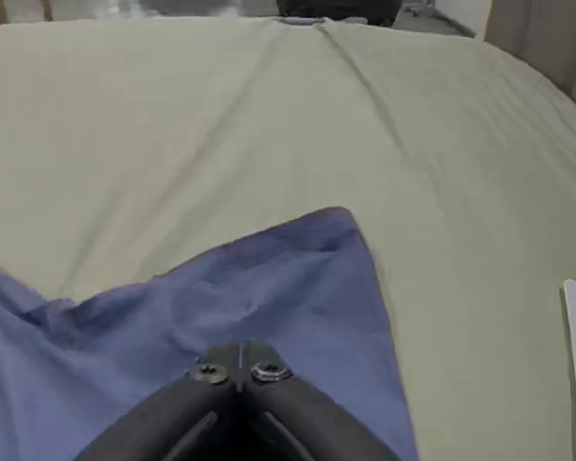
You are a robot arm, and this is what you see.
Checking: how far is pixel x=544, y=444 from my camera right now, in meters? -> 0.207
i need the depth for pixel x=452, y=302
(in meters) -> 0.286
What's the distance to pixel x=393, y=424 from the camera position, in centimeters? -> 21.5
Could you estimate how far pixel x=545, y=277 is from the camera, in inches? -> 12.1
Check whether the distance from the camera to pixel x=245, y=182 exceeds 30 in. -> no
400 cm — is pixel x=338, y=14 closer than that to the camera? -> yes
